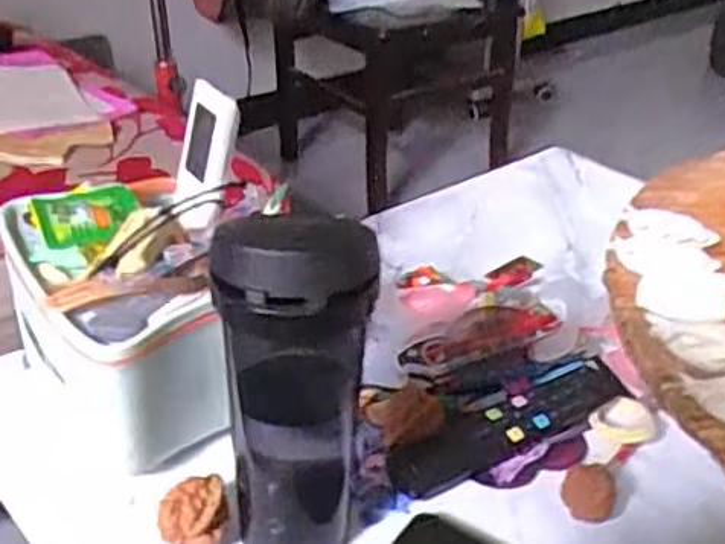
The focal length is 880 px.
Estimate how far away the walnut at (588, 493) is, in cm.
53.8
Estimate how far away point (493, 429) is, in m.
0.597
